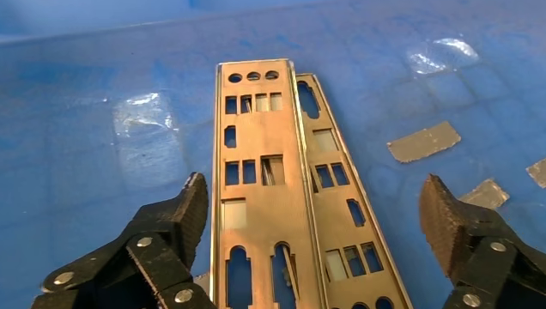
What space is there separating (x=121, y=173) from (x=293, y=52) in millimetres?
136

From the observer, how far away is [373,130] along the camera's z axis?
21.7cm

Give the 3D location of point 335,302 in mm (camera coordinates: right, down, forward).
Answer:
(26, 61, 149)

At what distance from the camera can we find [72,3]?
24.4 cm

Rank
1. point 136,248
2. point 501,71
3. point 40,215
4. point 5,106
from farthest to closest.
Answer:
point 501,71 > point 5,106 > point 40,215 > point 136,248

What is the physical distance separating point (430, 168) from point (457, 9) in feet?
0.578

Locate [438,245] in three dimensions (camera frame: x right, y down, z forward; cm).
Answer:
(6.0, 3.3, 13.1)

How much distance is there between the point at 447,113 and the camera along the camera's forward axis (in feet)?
0.751

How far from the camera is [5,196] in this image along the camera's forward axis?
18.2cm

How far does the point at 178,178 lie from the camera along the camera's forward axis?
0.626ft

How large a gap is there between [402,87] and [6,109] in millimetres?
233

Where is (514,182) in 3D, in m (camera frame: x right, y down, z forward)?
(0.135, 0.015, 0.198)

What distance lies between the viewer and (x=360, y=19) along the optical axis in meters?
0.286

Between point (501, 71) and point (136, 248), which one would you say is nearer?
point (136, 248)

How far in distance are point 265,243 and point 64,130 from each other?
0.129 m

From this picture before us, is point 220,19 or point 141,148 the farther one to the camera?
point 220,19

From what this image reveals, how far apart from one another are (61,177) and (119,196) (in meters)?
0.032

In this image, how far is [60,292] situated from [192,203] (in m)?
0.053

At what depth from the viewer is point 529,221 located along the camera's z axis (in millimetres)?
183

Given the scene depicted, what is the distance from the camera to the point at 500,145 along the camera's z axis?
214 mm

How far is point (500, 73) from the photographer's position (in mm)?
257

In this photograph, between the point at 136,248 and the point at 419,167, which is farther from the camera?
the point at 419,167

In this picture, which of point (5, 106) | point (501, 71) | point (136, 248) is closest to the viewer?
point (136, 248)
